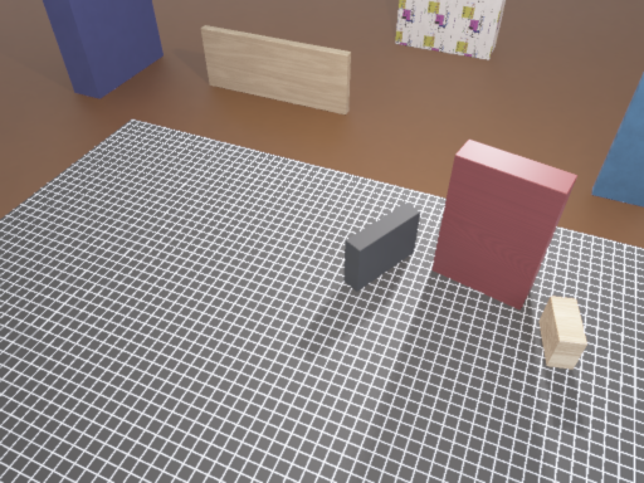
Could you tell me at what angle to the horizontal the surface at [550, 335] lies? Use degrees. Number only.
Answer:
90
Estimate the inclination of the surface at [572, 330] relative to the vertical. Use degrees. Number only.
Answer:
90
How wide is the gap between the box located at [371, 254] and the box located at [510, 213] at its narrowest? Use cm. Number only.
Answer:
4
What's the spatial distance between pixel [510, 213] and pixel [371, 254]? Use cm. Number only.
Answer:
19
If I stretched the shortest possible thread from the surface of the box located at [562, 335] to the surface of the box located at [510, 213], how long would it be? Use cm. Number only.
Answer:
3
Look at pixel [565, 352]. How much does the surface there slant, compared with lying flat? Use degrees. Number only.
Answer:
90
